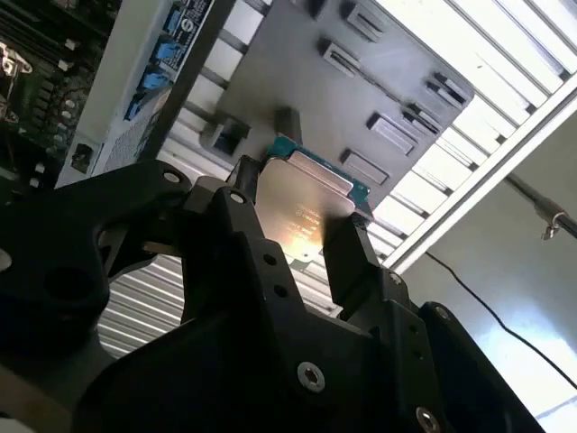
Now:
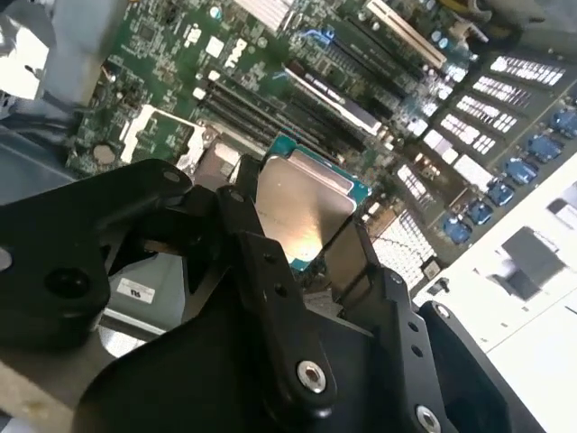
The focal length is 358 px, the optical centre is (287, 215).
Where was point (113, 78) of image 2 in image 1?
out of view
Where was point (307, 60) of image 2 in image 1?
out of view
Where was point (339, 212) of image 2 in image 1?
moved
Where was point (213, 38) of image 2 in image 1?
out of view
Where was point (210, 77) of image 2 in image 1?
out of view
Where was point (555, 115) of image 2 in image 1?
out of view
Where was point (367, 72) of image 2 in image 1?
out of view
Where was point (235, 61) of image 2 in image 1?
out of view
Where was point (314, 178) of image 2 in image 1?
moved
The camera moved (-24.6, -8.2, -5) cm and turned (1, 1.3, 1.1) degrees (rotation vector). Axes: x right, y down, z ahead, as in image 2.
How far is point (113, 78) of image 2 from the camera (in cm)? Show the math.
Same point in image 1: out of view, so can't triangulate
Estimated depth ≈ 32.1 cm
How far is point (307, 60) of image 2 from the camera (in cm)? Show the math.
Same point in image 1: out of view, so can't triangulate
Estimated depth ≈ 32.0 cm
